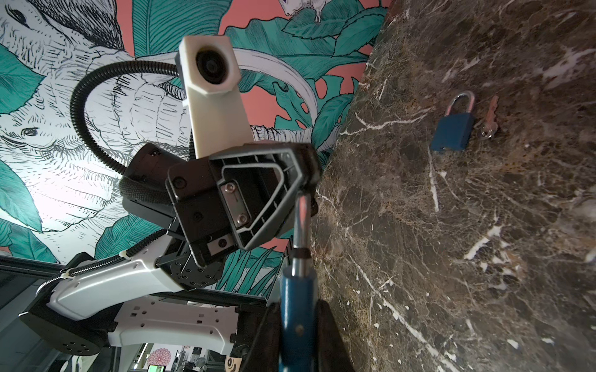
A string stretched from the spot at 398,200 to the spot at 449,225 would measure 3.2 inches.
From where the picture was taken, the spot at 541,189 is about 6.2 inches away.
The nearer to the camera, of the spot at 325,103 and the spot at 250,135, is the spot at 250,135.
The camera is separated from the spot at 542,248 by 5.9 inches.
